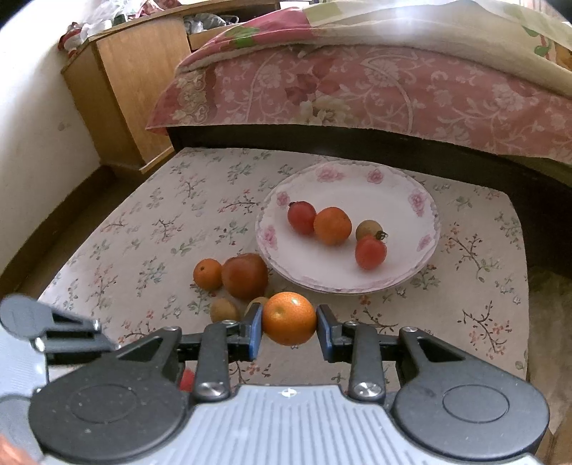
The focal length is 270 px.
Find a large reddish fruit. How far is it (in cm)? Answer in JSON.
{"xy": [245, 275], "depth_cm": 22.6}
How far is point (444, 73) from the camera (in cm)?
22.6
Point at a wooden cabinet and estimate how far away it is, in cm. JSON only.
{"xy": [136, 89], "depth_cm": 64.9}
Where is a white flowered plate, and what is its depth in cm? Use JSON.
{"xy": [357, 179], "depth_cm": 30.9}
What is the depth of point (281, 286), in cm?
25.2
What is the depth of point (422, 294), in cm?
21.6
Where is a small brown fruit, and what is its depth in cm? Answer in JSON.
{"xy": [368, 229], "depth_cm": 24.3}
